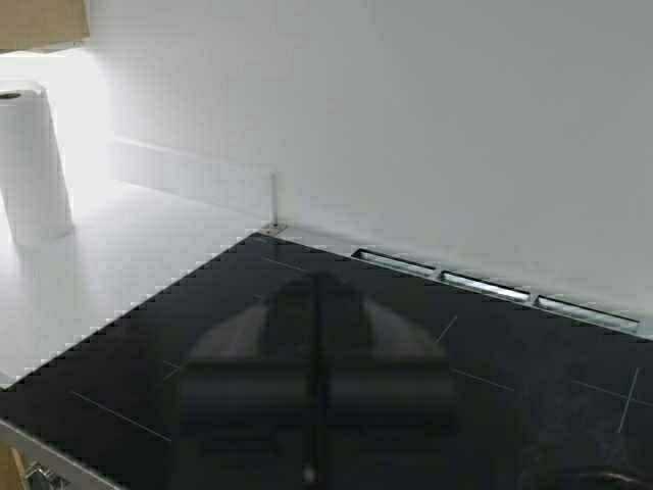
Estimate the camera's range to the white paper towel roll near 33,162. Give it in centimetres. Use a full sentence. The estimated depth of the white paper towel roll near 33,162 from the camera is 103.7 centimetres.
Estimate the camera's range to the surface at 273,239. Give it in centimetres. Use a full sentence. The estimated depth of the surface at 273,239 from the camera is 111.8 centimetres.
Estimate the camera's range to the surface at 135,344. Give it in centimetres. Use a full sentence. The estimated depth of the surface at 135,344 from the camera is 86.7 centimetres.
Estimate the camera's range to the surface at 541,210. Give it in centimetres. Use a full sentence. The estimated depth of the surface at 541,210 from the camera is 92.1 centimetres.
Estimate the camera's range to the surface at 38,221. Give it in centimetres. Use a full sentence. The estimated depth of the surface at 38,221 from the camera is 108.6 centimetres.
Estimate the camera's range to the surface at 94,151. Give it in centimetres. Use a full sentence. The estimated depth of the surface at 94,151 from the camera is 131.3 centimetres.
